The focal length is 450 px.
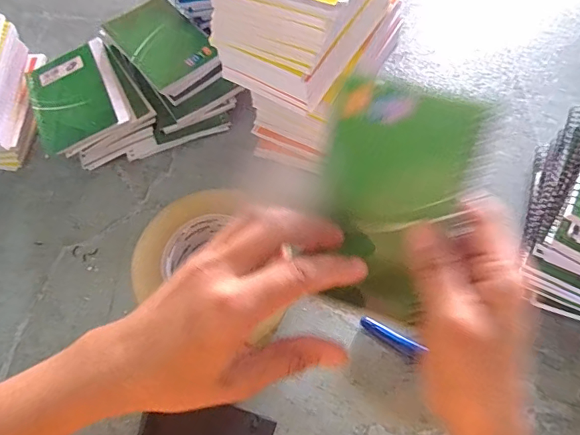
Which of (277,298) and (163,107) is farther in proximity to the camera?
(163,107)

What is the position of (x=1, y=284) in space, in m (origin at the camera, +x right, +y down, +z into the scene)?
(-0.276, 0.064, 0.434)

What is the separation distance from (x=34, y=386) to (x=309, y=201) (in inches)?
6.77

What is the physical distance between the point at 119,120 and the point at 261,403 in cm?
30.7

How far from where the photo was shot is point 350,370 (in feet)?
1.21

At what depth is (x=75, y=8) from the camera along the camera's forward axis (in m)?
0.62

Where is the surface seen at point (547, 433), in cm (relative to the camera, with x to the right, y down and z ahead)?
(19.3, 16.2, 34.0)

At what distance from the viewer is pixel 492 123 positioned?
471mm

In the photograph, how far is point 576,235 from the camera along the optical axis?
0.30 metres

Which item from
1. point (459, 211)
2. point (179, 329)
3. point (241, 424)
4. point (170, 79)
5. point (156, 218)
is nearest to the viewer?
point (179, 329)

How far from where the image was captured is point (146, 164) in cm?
48.1

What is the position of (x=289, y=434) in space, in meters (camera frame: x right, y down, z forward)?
(0.000, 0.170, 0.356)

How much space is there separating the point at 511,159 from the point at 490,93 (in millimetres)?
88

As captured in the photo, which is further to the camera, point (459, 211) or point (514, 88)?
point (514, 88)

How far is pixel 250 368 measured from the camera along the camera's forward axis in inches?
8.58

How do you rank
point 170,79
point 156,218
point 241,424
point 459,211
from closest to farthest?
point 459,211 < point 241,424 < point 156,218 < point 170,79

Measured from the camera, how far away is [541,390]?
354 millimetres

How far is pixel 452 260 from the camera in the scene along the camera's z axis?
9.09 inches

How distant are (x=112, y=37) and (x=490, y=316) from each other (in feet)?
1.65

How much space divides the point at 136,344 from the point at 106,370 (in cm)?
2.1

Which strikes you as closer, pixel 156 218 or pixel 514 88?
pixel 156 218

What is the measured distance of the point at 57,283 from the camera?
0.43 m

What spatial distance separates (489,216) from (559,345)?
0.669ft
